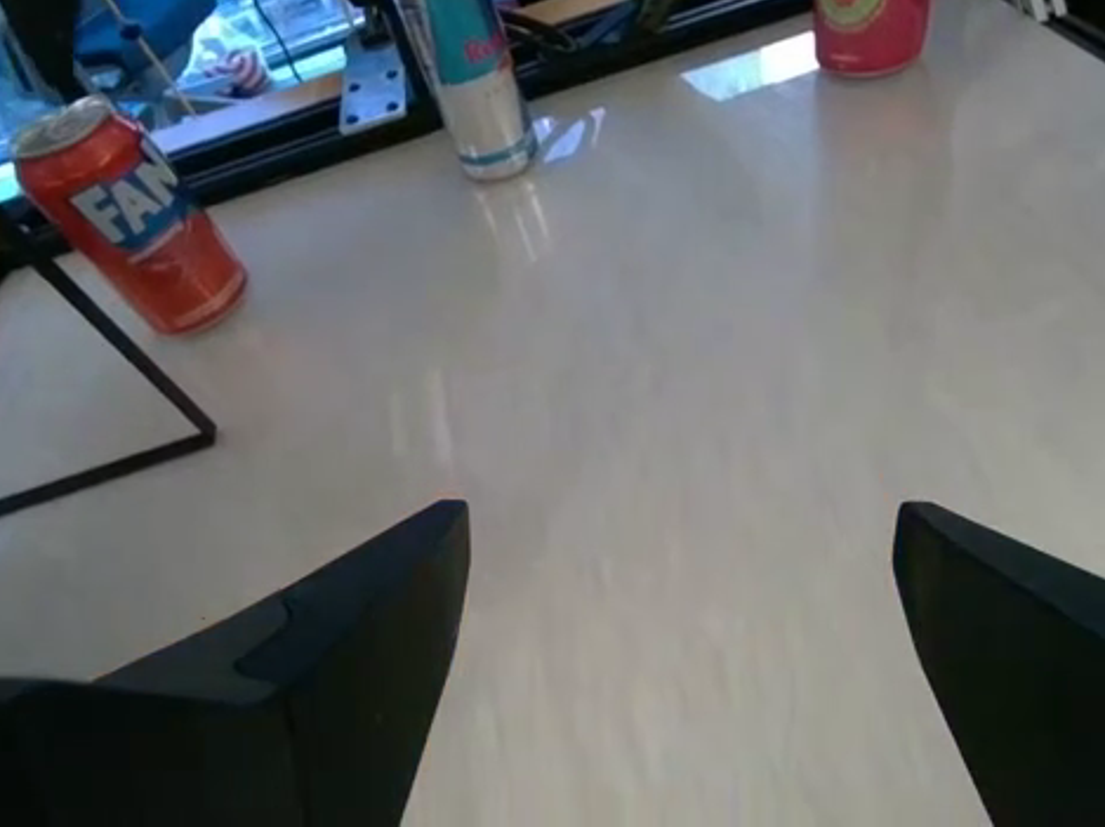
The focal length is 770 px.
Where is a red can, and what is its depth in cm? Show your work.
Position in the image: (97, 177)
Edges: (86, 255), (175, 177)
Apparent size = √((175 − 86)² + (255 − 177)²) = 118 px
Actual size ≈ 6.1 cm
Depth = focal length × actual size ÷ apparent size = 770 × 6.1 ÷ 118 = 39.8 cm
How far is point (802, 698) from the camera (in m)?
0.24
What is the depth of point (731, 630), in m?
0.26
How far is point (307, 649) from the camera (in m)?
0.07
